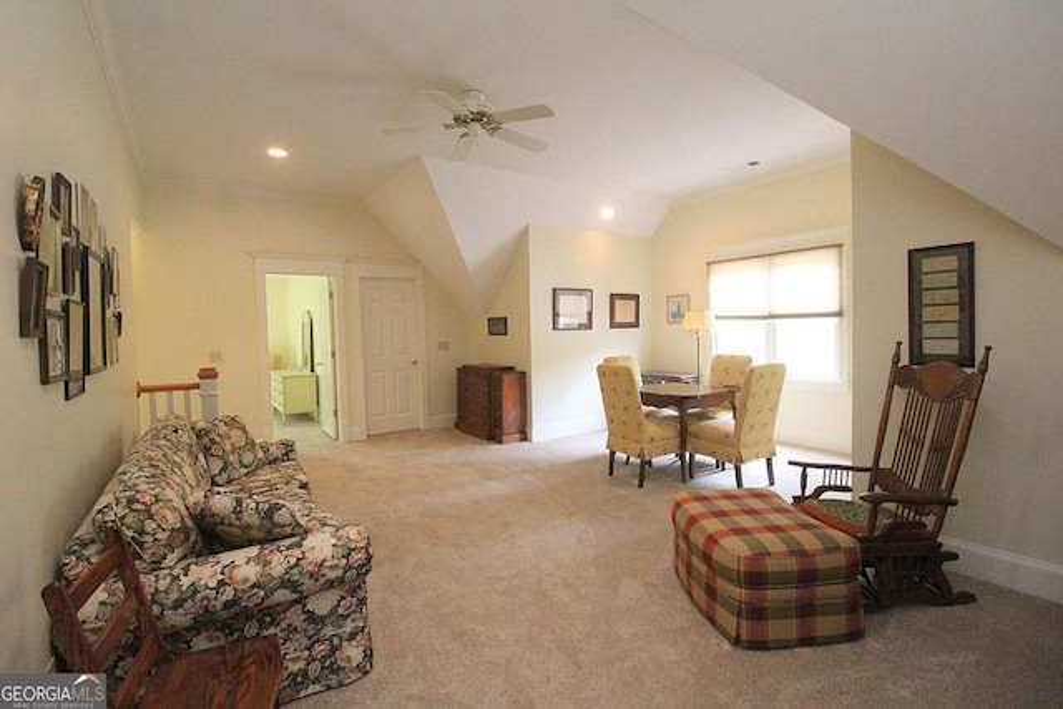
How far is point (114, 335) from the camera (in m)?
2.65
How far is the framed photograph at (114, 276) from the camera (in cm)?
286.3
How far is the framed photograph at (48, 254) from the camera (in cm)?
156.7
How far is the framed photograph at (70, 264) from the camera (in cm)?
177.1
